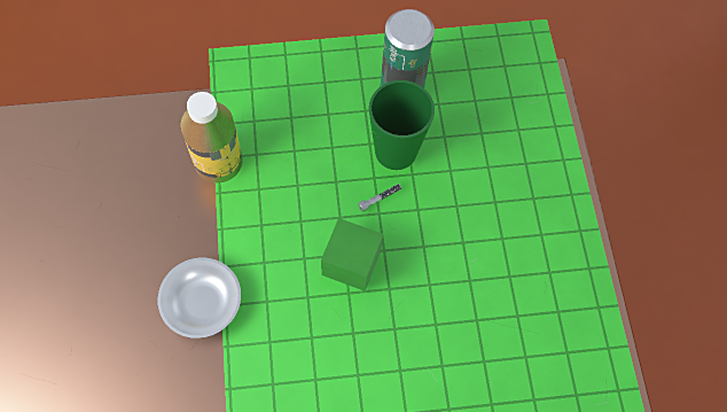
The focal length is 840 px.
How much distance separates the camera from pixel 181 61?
178.7 centimetres

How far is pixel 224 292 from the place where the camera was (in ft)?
2.995

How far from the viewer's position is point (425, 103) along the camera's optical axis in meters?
0.914

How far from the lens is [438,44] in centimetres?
104.9

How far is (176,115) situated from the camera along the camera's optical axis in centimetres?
100.1

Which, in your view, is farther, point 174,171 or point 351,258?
point 174,171

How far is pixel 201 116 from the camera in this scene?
0.850m

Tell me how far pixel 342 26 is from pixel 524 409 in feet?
3.760

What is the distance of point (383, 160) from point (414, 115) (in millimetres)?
62

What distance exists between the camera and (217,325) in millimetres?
893

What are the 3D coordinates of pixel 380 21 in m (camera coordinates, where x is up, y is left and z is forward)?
(0.407, -0.037, 1.839)

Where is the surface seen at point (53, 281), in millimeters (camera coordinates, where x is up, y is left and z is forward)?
(-83, 341, 918)

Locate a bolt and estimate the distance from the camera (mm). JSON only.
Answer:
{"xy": [377, 197], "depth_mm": 955}

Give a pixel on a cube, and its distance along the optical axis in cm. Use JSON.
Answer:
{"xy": [351, 254], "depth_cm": 88.5}

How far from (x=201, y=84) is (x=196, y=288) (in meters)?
0.934

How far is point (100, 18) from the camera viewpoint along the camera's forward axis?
5.982ft

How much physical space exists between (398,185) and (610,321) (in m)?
0.275

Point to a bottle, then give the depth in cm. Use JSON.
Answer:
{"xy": [211, 138], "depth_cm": 87.7}

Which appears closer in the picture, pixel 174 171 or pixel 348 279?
pixel 348 279

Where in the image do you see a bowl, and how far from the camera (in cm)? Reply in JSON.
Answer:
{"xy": [198, 297], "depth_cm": 91.1}

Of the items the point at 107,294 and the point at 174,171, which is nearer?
the point at 107,294
